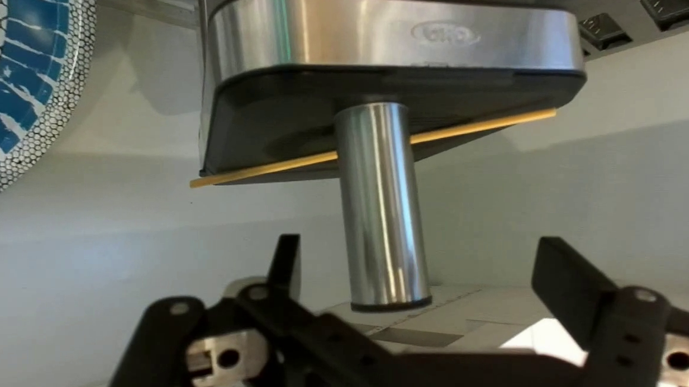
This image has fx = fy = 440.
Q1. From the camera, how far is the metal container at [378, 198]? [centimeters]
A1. approximately 16.9 centimeters

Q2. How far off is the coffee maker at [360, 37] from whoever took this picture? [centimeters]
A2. approximately 15.6 centimeters

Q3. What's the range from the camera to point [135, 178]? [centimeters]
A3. approximately 50.8 centimeters

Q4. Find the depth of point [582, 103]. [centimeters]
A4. approximately 66.9 centimeters

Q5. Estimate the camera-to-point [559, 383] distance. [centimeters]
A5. approximately 8.6 centimeters

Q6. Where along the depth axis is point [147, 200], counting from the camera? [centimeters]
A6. approximately 51.5 centimeters

